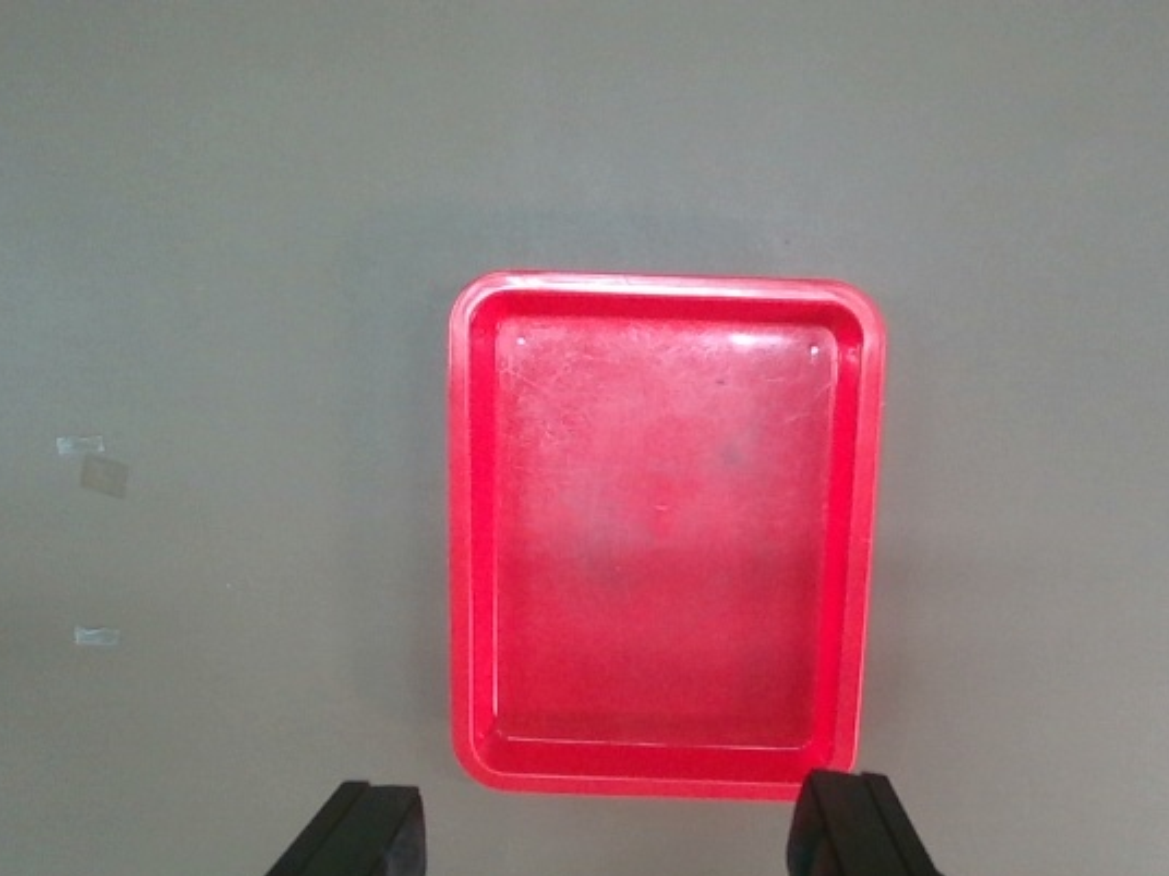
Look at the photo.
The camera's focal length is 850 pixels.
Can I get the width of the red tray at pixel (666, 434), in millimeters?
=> 263mm.
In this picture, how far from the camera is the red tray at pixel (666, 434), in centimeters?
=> 55cm.
